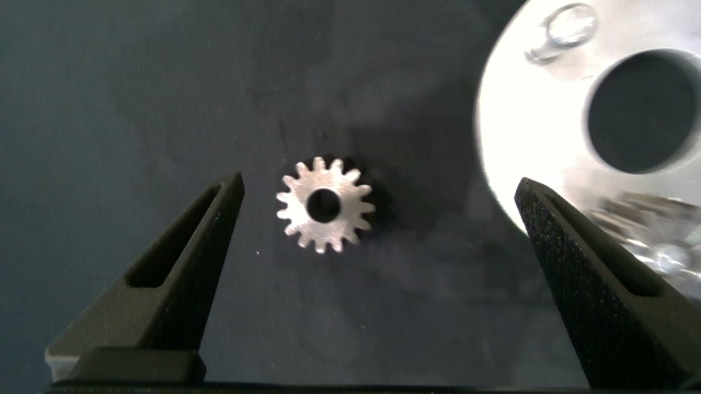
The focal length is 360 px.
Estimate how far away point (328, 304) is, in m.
0.187
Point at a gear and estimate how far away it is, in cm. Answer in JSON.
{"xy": [330, 180], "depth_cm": 15.0}
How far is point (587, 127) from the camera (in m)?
0.156
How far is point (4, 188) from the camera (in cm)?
19.4
